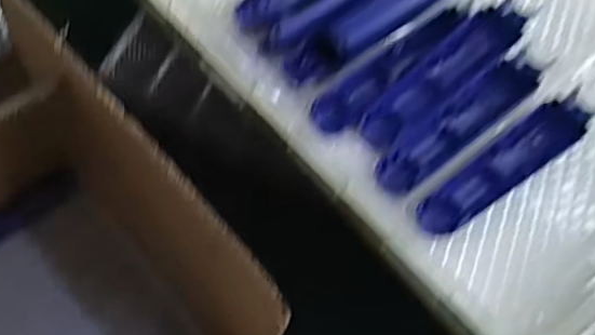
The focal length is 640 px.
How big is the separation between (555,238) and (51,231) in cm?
54.6

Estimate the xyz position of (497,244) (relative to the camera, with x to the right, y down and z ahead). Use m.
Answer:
(0.140, 0.057, 0.480)

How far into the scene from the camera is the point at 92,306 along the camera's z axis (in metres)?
0.713

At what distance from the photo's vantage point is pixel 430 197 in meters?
0.469

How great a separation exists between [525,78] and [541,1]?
0.328 feet

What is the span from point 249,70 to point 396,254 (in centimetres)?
17.9

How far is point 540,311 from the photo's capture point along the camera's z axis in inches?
17.83

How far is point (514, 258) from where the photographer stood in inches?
18.77

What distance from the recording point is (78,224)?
0.729 metres

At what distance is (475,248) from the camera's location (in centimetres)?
47.5

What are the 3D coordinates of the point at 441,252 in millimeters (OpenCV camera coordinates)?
(98, 61, 464)

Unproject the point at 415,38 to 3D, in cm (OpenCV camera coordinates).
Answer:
(8.7, -9.8, 51.9)

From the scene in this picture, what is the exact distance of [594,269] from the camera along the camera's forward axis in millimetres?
470

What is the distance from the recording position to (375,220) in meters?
0.461

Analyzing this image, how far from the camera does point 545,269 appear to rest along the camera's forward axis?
47.1 cm

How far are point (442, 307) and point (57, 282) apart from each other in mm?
476
